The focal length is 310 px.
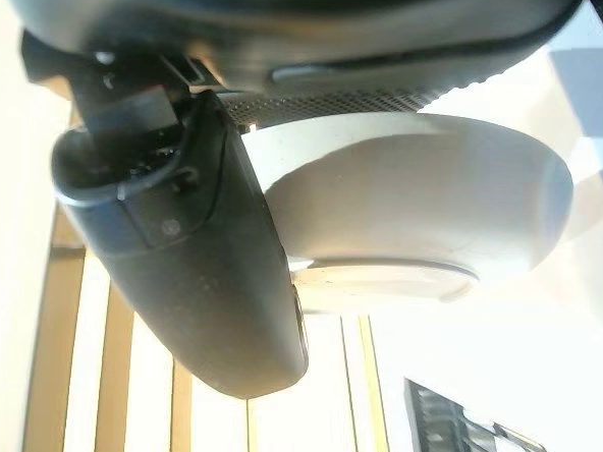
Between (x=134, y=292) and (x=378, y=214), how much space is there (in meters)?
0.074

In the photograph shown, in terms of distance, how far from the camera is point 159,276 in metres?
0.069

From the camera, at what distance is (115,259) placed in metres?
0.066

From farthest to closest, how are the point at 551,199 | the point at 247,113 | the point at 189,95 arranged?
the point at 551,199 → the point at 247,113 → the point at 189,95

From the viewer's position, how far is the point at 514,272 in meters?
0.129

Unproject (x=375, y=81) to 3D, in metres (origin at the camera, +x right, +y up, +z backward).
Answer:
(0.016, 0.032, -0.071)

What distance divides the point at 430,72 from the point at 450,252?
0.246 ft

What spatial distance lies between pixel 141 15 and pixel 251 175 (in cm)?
3.3

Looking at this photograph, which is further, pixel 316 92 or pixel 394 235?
pixel 394 235

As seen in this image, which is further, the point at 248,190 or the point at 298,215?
the point at 298,215

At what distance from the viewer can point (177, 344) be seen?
0.279 feet

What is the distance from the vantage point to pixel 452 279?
0.436 feet

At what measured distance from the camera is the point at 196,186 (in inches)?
2.35

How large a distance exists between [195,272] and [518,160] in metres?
0.104

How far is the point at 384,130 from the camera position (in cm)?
8.9

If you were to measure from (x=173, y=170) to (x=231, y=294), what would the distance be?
34 millimetres

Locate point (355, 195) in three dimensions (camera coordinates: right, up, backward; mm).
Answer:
(17, 9, -98)

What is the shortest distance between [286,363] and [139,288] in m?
0.052

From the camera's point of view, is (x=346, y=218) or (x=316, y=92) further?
(x=346, y=218)

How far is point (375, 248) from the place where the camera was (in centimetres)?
11.3

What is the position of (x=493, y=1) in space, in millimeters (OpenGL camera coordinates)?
(32, 37, -54)

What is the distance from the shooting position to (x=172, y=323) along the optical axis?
0.079m

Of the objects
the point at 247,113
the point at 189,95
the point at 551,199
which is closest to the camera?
the point at 189,95
